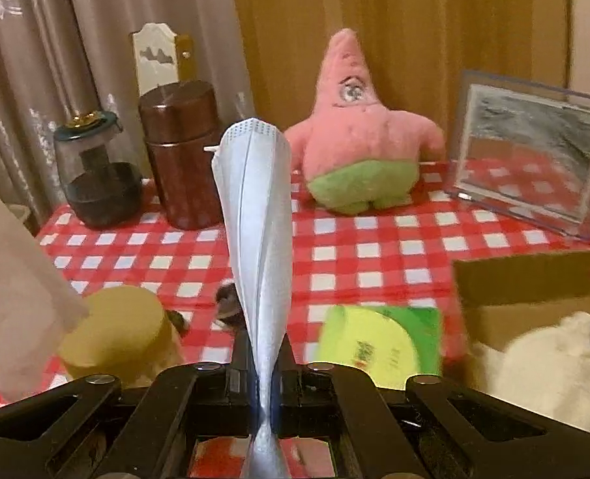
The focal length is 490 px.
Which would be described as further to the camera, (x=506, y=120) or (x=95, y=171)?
(x=95, y=171)

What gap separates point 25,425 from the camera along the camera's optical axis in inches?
2.96

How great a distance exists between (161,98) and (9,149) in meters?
1.600

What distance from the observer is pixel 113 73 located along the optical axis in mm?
1627

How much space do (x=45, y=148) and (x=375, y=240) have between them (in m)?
1.726

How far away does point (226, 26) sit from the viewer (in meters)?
1.496

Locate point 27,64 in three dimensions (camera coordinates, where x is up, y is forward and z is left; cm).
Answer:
(68.0, 160.0, 103.3)

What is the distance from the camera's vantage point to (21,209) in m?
1.978

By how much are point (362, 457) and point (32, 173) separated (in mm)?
2214

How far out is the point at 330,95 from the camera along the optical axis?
656mm

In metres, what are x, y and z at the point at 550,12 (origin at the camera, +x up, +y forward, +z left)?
(0.338, 0.607, -0.393)

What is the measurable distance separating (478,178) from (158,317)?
47.4cm

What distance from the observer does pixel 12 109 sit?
1.753m

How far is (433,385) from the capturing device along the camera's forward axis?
97 mm

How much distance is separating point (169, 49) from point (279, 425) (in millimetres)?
1228

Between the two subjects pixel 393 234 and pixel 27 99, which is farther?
pixel 27 99

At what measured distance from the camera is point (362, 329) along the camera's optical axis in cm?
38.7

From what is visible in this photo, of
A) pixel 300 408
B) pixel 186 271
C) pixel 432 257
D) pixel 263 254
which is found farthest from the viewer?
pixel 186 271

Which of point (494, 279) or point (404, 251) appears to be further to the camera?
point (404, 251)

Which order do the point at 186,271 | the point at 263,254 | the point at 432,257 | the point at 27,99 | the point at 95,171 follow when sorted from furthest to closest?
the point at 27,99 > the point at 95,171 > the point at 186,271 > the point at 432,257 > the point at 263,254

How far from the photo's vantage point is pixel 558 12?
0.605m

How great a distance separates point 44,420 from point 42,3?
1.816 meters

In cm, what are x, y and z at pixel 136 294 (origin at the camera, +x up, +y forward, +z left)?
(-4.6, 38.2, 12.9)
